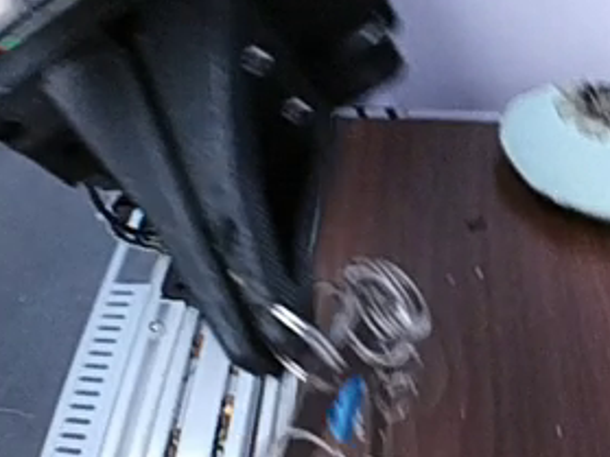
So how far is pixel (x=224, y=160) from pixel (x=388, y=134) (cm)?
From pixel (x=224, y=160) to pixel (x=388, y=134) it is 53.4 cm.
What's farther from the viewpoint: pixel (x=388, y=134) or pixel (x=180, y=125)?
Of pixel (x=388, y=134) and pixel (x=180, y=125), the more remote from the camera is pixel (x=388, y=134).
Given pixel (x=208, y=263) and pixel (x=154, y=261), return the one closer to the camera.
Between pixel (x=208, y=263) and pixel (x=154, y=261), the one more in the foreground is pixel (x=208, y=263).
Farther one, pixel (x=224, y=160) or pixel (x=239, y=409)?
Comparing pixel (x=224, y=160) with pixel (x=239, y=409), the object at greater depth is pixel (x=239, y=409).
